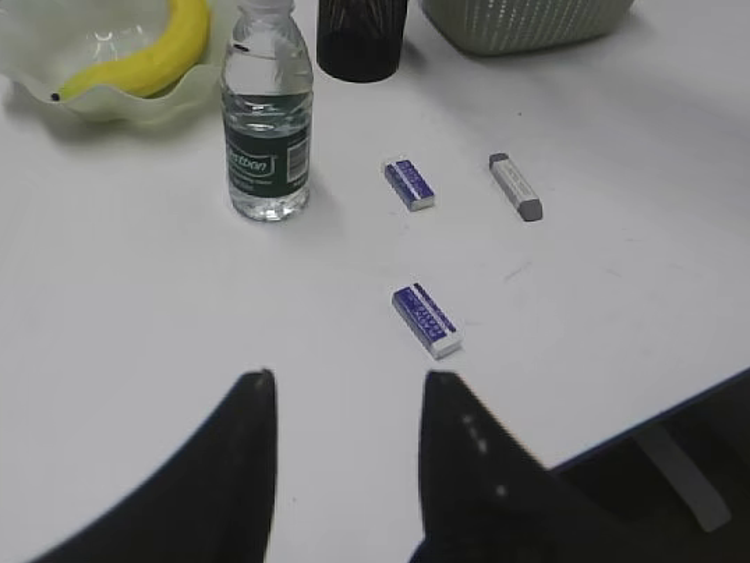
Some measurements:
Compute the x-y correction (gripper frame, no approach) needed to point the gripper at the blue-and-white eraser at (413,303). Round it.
Right by 5 cm, down by 12 cm
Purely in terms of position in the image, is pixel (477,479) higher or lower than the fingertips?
Lower
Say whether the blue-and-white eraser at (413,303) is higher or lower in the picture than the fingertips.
Higher
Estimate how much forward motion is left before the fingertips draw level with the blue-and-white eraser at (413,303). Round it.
About 29 cm
